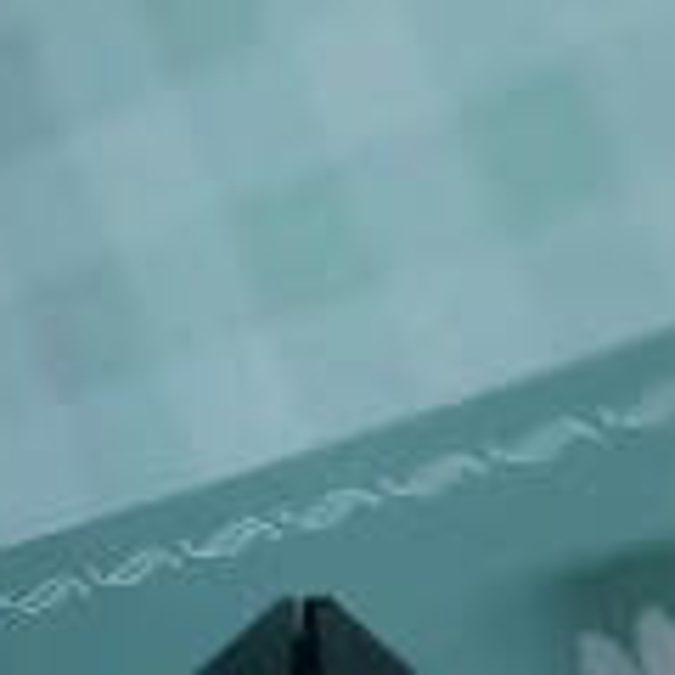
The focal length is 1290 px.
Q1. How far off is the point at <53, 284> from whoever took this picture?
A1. 0.441 m.

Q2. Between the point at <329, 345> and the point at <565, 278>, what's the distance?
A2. 0.078 m.

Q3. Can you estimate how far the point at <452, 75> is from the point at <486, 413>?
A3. 0.106 m.

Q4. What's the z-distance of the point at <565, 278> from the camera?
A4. 0.401 m.

